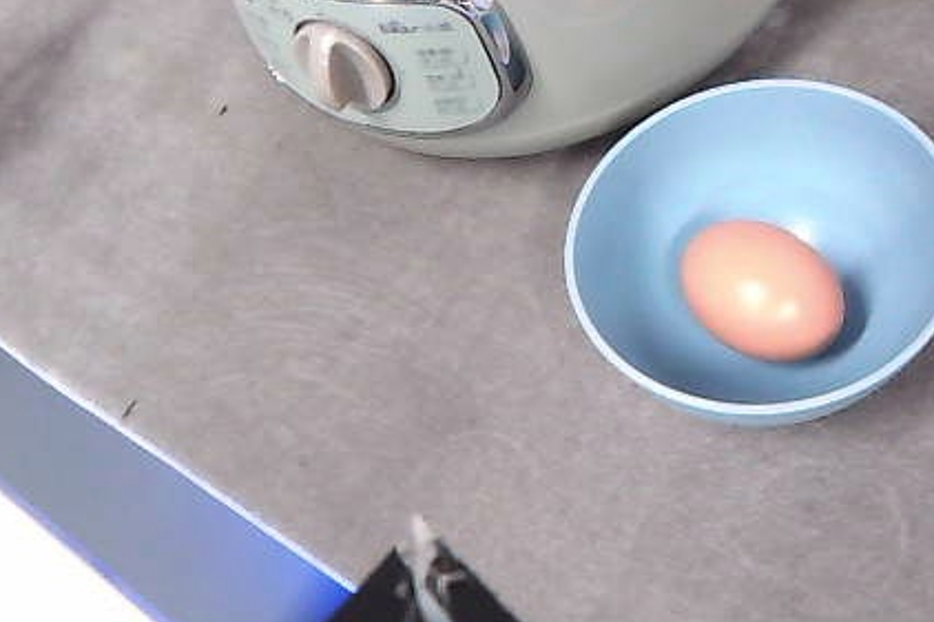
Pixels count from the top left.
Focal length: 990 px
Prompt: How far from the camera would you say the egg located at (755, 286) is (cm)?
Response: Around 33.3 centimetres.

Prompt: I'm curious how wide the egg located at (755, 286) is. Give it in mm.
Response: Best guess: 57 millimetres.

